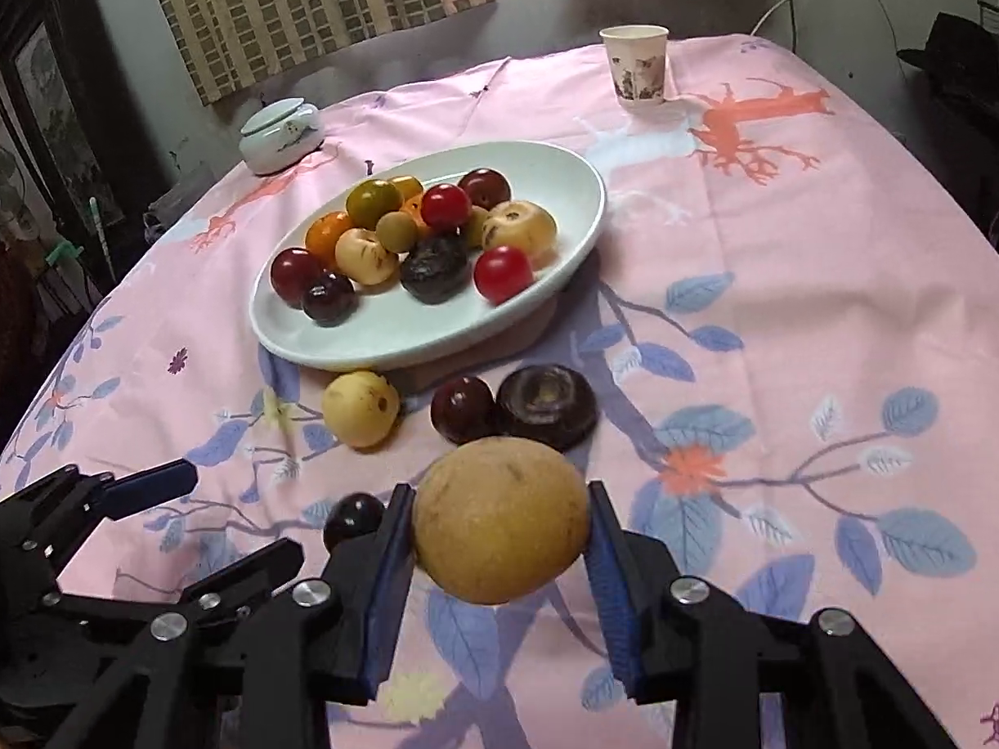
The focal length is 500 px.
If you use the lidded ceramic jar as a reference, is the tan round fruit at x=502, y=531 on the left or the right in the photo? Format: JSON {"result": "right"}
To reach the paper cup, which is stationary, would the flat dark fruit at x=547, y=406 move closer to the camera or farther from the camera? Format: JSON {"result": "farther"}
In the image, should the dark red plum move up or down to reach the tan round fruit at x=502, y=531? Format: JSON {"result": "down"}
